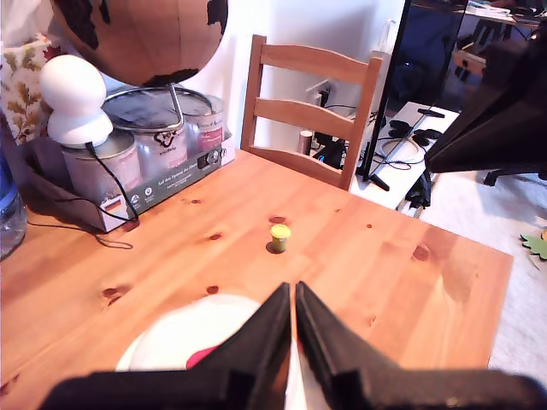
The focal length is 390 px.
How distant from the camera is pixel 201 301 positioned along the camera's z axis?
49.3 cm

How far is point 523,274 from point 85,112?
1739 millimetres

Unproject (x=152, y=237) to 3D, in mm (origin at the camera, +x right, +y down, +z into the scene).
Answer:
(-200, 37, 592)

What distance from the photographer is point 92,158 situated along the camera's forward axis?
0.535 metres

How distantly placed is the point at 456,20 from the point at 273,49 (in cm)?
219.9

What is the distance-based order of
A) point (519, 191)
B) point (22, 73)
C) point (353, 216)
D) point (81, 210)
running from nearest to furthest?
1. point (22, 73)
2. point (81, 210)
3. point (353, 216)
4. point (519, 191)

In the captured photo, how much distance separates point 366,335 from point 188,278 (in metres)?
0.246

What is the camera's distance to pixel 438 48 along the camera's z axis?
2720mm

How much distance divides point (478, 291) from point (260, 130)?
85.3 centimetres

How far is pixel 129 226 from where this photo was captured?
0.607 meters

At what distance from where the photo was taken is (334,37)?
1458mm

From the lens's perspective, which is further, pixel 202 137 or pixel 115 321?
pixel 202 137

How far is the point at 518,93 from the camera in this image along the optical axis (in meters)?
0.234

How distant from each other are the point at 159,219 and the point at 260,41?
22.60 inches

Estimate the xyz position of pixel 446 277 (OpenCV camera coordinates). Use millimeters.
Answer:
(240, 95, 571)

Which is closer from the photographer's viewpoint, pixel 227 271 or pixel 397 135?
pixel 227 271

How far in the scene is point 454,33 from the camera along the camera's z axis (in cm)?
263.4

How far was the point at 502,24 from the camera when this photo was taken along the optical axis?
8.370ft

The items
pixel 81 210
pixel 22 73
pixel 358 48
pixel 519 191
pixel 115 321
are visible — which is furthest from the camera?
pixel 519 191

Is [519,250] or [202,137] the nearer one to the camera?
[202,137]

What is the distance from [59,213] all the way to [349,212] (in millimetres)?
478

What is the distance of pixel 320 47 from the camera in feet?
4.573

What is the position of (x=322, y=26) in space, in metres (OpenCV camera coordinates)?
(0.138, -0.652, 1.359)
